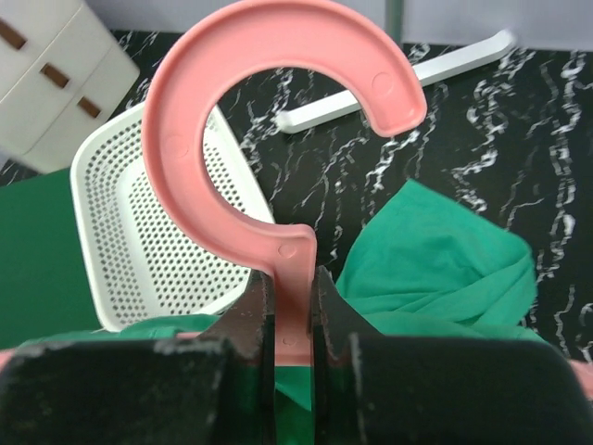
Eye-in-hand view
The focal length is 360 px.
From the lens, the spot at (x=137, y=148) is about 0.601m away.
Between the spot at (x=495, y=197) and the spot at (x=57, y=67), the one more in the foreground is the spot at (x=495, y=197).
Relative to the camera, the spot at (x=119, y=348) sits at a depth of 0.034m.
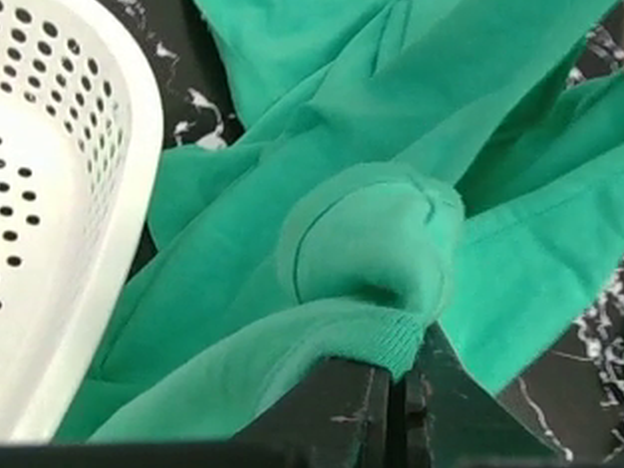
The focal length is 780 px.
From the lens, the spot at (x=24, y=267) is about 0.362m away.
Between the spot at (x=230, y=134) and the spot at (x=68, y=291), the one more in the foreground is the spot at (x=68, y=291).
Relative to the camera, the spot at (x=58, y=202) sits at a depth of 0.376m.
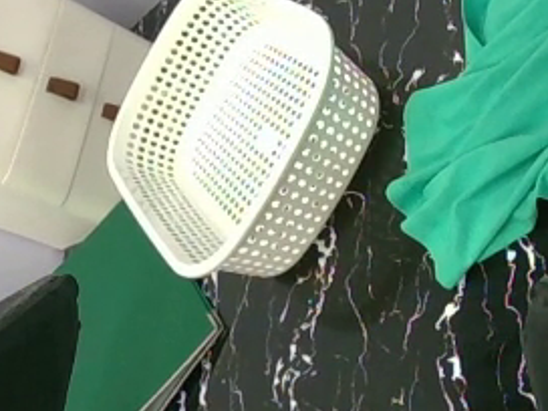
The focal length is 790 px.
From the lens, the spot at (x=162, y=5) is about 1.160m away.
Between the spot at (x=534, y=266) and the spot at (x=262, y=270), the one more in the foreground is the spot at (x=534, y=266).
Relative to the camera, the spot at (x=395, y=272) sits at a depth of 0.580m.
